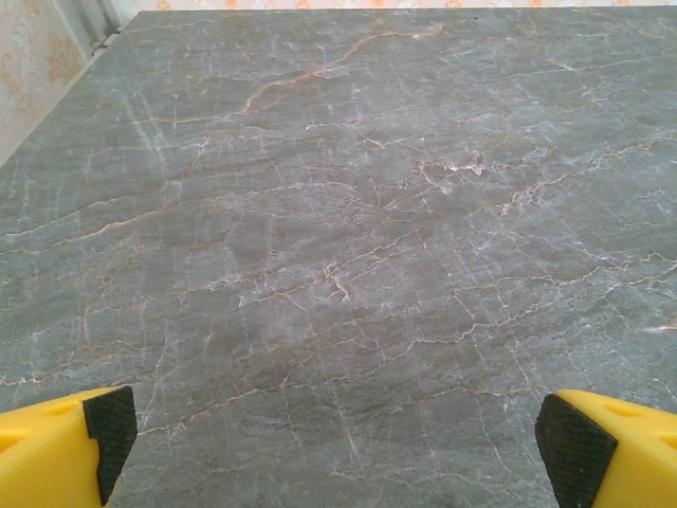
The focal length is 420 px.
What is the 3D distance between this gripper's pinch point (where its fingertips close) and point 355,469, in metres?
0.069

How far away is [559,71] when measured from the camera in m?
0.298

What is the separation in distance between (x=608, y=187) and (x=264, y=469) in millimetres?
222

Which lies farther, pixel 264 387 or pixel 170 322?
pixel 170 322

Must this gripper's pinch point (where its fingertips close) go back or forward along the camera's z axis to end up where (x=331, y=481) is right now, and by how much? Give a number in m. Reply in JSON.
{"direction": "forward", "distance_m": 0.053}

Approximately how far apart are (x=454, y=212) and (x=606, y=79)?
0.575 feet

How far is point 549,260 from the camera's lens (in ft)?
0.650

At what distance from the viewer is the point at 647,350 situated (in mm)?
168

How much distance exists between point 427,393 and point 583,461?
0.283 feet

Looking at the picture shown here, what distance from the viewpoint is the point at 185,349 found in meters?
0.180

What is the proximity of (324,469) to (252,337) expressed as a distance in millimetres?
62

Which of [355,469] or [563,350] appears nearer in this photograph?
[355,469]

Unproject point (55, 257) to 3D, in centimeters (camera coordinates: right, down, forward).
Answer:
(-14.5, 0.1, 21.6)

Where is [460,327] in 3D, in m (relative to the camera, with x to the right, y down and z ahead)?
(0.055, 0.031, 0.180)

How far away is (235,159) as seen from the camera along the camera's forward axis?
257 millimetres

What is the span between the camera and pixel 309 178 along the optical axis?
0.242 meters

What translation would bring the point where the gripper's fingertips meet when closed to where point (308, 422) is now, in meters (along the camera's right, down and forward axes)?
(-0.011, 0.030, 0.065)

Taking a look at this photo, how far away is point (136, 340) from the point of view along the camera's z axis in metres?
0.184

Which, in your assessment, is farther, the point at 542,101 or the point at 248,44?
the point at 248,44

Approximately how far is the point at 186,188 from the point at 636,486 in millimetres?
234

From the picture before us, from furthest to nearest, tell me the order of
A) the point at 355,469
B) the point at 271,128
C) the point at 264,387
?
the point at 271,128, the point at 264,387, the point at 355,469

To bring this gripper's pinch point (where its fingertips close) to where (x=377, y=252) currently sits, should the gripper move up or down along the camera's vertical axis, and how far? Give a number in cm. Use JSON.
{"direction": "up", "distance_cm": 3.6}

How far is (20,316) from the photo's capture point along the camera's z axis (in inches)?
7.68

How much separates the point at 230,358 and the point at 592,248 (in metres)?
0.179

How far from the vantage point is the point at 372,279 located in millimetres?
197

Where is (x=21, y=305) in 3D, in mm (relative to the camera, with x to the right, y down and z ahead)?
(-150, 24, 199)

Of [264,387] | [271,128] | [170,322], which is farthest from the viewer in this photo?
[271,128]
